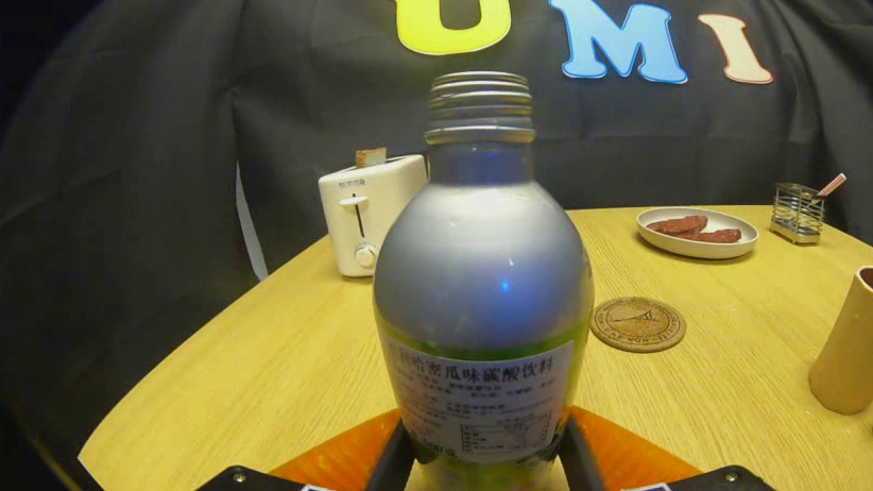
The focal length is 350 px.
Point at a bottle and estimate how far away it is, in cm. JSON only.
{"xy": [480, 268], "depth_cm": 7.6}
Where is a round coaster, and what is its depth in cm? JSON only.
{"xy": [635, 323], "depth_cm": 30.9}
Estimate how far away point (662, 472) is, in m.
0.08
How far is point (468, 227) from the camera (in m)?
0.08
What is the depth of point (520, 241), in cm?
7.9
